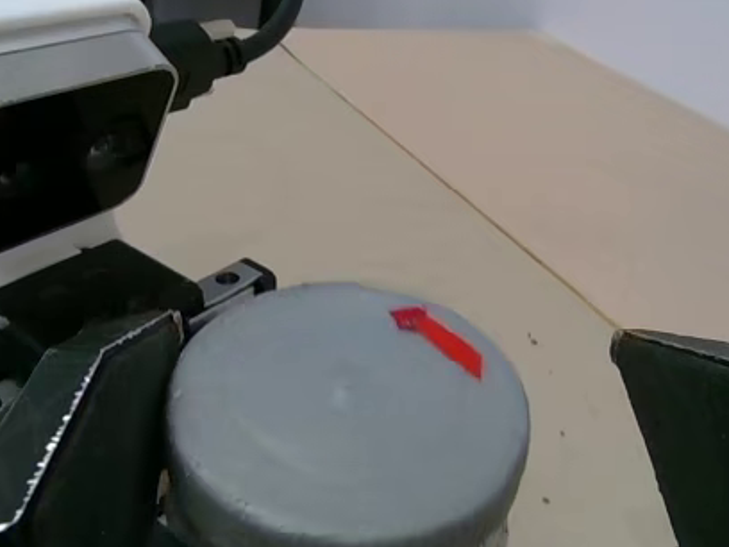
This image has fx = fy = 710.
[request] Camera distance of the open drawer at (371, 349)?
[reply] Open drawer not visible.
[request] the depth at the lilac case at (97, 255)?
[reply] Not visible.
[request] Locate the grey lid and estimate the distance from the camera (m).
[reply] (349, 401), 0.085 m
